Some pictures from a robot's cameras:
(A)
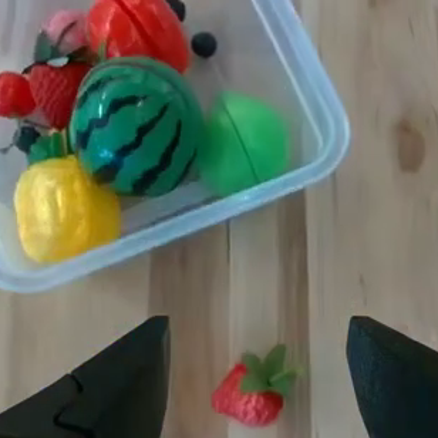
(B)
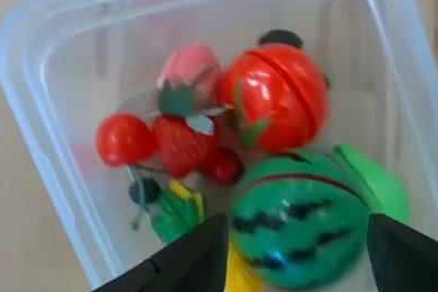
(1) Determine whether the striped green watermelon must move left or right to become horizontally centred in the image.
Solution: left
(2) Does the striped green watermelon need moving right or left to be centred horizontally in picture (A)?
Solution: right
